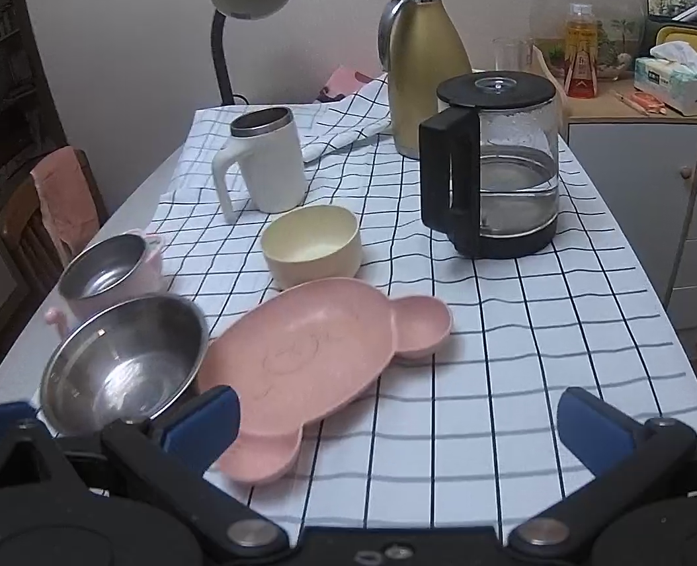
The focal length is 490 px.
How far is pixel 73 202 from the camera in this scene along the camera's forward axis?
1.15 m

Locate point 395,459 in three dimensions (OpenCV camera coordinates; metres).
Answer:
(0.033, 0.132, 0.351)

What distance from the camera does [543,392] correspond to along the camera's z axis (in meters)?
0.37

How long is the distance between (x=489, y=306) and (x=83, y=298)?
1.381 ft

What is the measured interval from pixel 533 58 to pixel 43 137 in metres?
3.09

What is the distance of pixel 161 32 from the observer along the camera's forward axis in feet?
3.36

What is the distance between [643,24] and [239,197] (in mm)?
908

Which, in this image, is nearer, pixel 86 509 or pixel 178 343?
pixel 86 509

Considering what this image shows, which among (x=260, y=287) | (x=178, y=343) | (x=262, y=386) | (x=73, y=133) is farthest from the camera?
(x=73, y=133)

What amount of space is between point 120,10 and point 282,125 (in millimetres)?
777

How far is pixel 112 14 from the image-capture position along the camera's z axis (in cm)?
99.6

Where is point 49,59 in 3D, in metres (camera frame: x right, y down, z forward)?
(-0.842, -0.600, 1.075)

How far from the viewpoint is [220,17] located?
821 mm

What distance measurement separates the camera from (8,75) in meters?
2.56

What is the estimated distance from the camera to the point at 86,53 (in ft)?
3.49

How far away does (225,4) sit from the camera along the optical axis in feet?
2.29

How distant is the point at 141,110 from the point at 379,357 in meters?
1.06

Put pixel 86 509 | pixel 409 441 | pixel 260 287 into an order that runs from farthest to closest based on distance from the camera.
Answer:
pixel 260 287 → pixel 409 441 → pixel 86 509

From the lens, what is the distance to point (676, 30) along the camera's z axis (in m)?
0.72

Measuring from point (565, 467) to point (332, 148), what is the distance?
0.61 metres

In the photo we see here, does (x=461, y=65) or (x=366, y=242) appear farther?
(x=461, y=65)

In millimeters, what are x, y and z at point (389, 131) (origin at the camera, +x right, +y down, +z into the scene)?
(68, -264, 829)
